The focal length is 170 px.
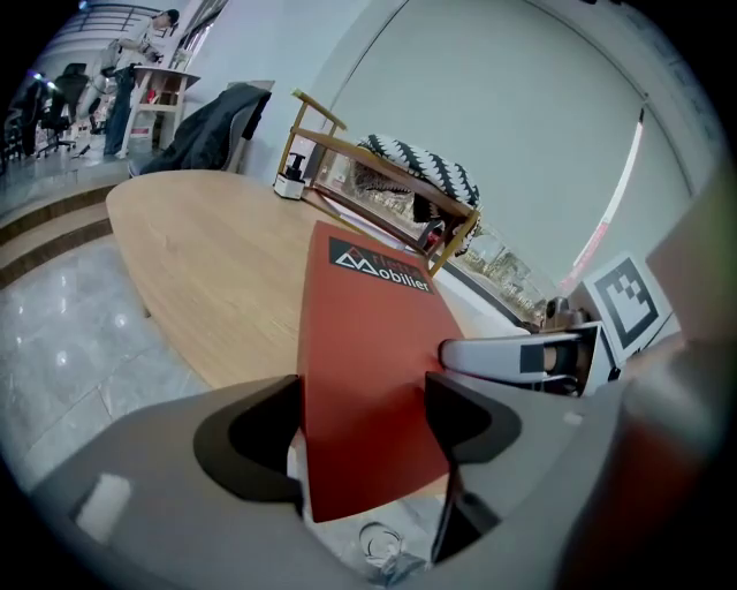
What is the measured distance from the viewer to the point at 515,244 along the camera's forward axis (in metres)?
0.762

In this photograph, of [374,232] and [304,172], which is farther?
[304,172]

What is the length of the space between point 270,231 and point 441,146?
36.96 inches

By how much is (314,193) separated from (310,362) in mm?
873

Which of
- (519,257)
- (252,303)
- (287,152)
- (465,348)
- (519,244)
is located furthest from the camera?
(519,257)

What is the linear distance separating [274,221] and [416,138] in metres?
0.887

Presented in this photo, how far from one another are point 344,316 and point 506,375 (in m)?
0.113

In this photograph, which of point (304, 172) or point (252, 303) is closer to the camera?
point (252, 303)

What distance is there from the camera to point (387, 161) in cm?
39.8

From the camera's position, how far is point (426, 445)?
2.77 inches

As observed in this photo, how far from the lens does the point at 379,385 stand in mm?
86

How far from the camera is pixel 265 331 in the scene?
0.447 ft

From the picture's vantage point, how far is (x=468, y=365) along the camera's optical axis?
0.362ft

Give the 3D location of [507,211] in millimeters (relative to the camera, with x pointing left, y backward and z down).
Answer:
(-735, -714, -411)

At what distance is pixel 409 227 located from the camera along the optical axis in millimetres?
1097

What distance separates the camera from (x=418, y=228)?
1.080 metres

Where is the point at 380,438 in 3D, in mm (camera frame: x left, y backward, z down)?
(-7, -66, 69)

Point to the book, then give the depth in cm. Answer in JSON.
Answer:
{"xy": [369, 346], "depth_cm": 9.8}
